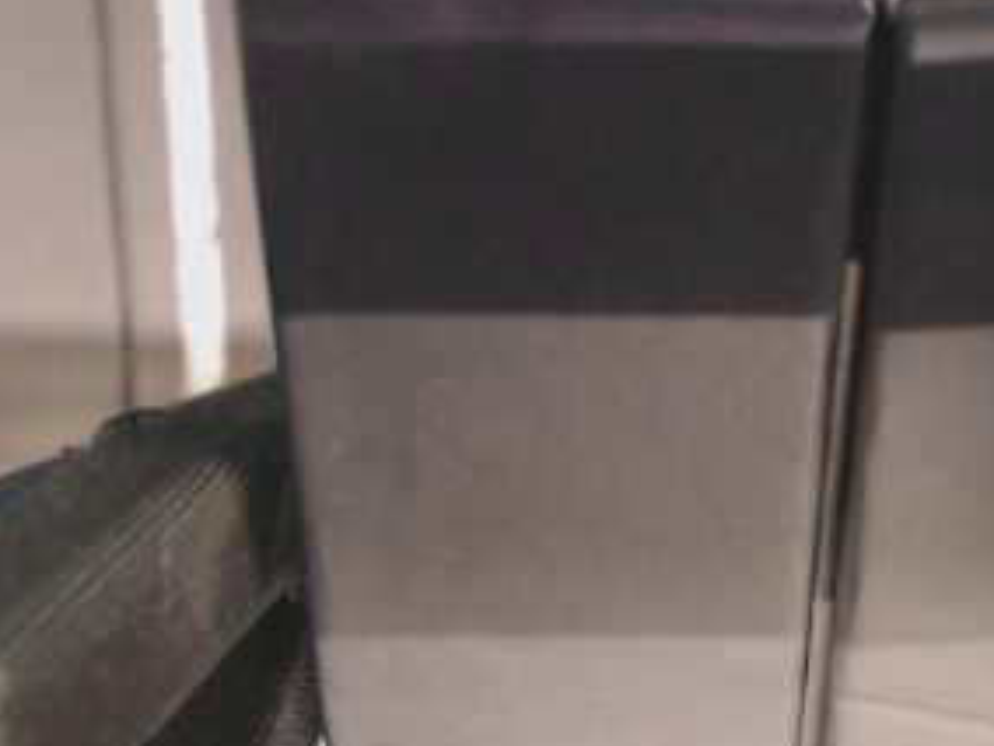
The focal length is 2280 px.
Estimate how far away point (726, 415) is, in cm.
11.1
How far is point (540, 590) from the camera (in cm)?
12.0
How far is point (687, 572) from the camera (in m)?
0.119
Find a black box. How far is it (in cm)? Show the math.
Pixel: (561, 1)
Edge pixels: (267, 234), (848, 234)
Apparent span = 848 − 267 = 581 px
Physical span ≈ 2.6 cm
Distance = focal length × physical span / apparent span = 2280 × 2.6 / 581 = 10.2 cm
